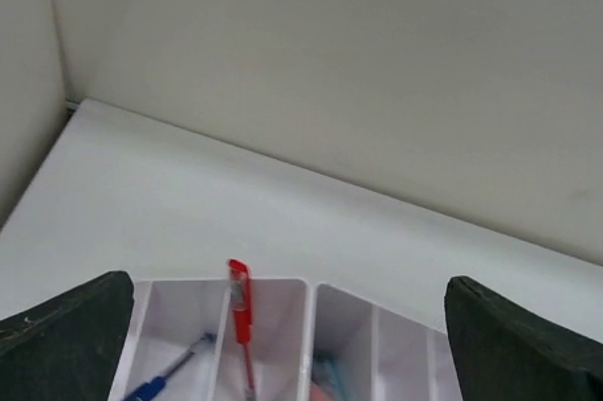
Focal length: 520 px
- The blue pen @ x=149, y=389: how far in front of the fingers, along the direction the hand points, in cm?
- around 4.0 centimeters
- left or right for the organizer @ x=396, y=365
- right
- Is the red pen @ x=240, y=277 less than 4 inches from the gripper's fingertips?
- no
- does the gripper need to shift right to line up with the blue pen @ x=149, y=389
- no
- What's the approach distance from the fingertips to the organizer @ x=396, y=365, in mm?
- around 93 millimeters
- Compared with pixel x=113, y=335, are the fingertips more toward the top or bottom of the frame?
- top
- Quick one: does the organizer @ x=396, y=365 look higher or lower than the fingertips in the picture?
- lower
